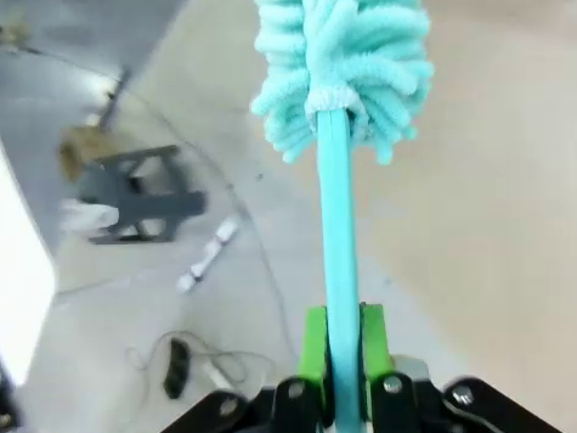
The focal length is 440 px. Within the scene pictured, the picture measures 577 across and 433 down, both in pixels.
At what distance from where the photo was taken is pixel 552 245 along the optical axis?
0.413 meters

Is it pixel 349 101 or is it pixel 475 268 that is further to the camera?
pixel 475 268

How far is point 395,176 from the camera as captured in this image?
0.493 meters

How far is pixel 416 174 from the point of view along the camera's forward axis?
480 millimetres

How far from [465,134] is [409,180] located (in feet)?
0.271

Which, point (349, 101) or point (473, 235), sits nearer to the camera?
point (349, 101)

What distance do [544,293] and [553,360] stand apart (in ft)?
0.277

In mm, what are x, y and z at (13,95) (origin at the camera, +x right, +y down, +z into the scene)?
(-1950, -831, 2614)

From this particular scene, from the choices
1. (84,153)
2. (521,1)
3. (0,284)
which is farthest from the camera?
(84,153)

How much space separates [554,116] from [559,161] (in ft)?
0.157

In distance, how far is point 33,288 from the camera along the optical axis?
38.39 inches

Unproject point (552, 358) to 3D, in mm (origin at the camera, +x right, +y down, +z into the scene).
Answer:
(299, 165, 425)

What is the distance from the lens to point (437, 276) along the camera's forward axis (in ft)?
1.582

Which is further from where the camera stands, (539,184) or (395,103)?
(539,184)

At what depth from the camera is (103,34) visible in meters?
2.057

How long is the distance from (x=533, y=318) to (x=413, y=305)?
143mm

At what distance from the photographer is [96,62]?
2.095 m

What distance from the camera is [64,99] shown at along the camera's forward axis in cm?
226.4

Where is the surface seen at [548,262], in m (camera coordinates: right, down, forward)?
(0.279, 0.051, 0.417)

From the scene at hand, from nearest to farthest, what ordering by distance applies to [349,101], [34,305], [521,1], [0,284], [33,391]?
[349,101] < [521,1] < [34,305] < [0,284] < [33,391]

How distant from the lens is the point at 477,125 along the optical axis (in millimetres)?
438

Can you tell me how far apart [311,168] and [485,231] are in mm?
228

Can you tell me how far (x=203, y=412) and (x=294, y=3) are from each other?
0.416ft
